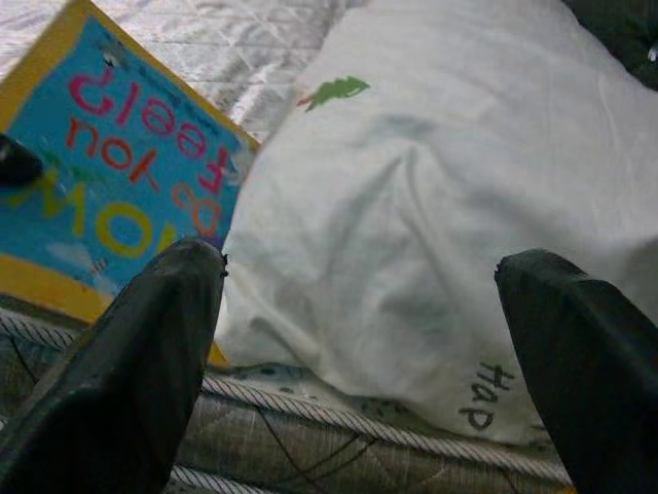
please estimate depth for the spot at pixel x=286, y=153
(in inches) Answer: 10.6
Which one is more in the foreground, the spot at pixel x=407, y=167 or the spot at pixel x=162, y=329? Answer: spot at pixel x=162, y=329
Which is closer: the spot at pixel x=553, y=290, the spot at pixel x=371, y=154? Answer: spot at pixel x=553, y=290
